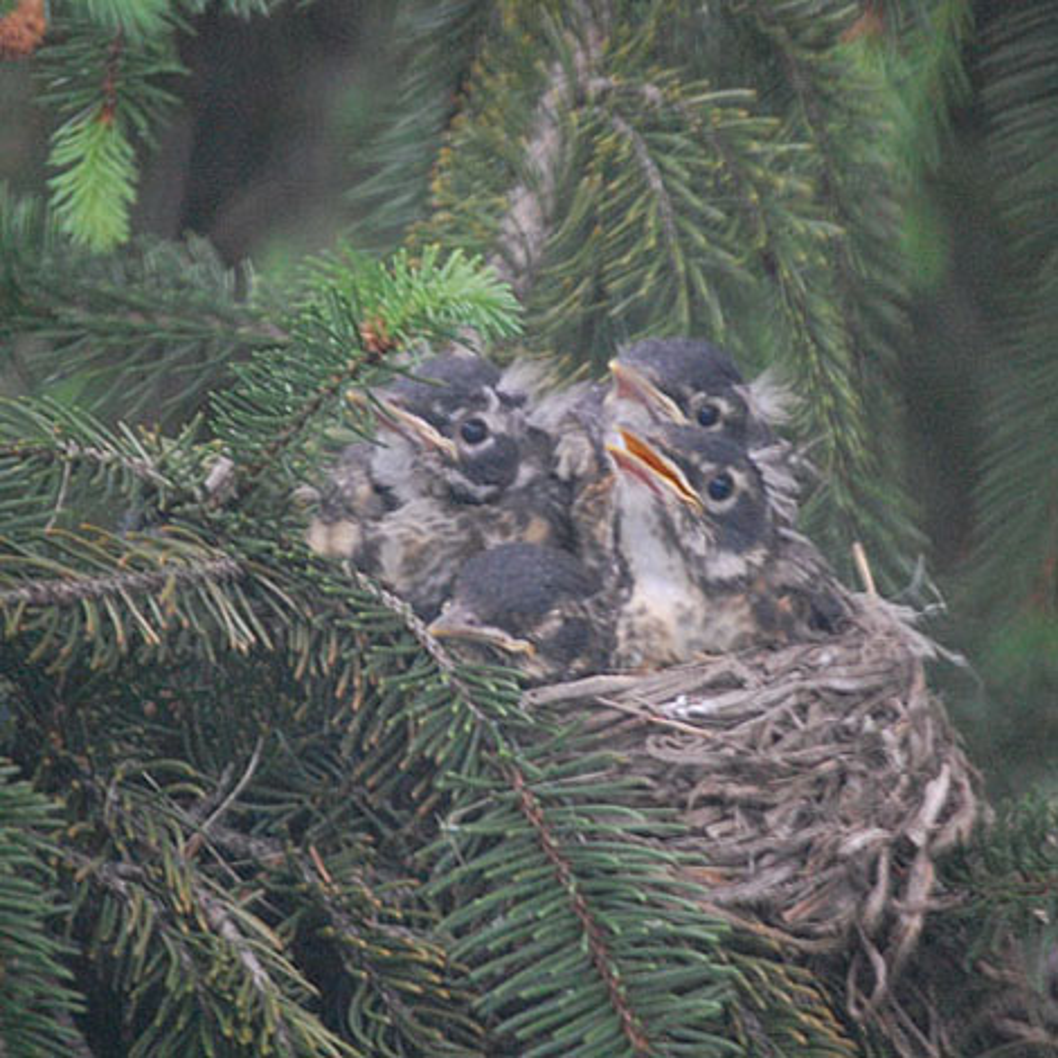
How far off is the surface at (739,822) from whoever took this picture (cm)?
57.9
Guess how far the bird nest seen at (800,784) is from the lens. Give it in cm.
59.2
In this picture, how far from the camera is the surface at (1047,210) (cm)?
68.2
